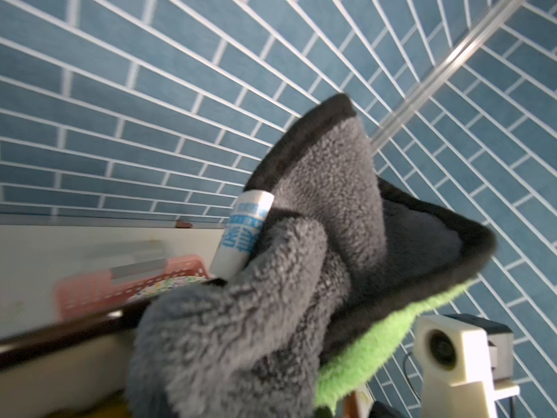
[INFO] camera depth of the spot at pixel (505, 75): 488mm
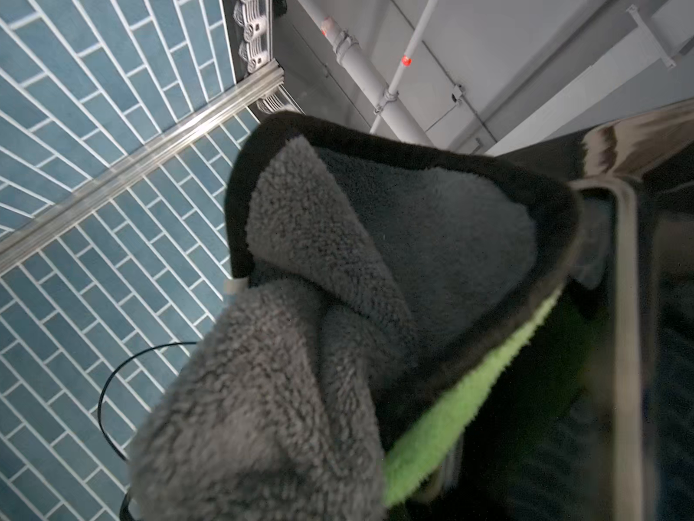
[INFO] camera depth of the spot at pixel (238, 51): 642mm
